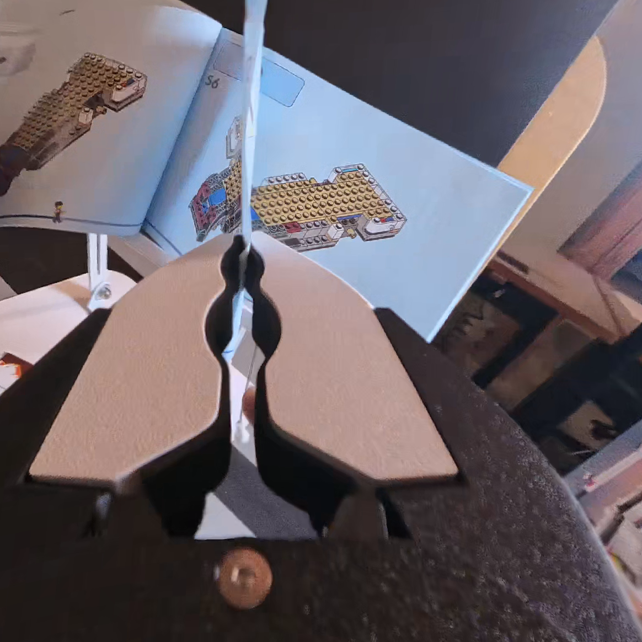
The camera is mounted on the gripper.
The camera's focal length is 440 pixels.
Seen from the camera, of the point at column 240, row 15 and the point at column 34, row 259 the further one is the point at column 34, row 259.
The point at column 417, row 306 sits 24.6 cm from the camera.
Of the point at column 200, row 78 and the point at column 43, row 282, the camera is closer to the point at column 200, row 78.
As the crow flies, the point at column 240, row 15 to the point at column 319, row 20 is 4.7 cm.
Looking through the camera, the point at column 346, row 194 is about 24.4 cm away.
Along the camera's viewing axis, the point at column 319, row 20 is 23.2 cm out.
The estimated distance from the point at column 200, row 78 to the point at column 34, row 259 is 29.3 cm.
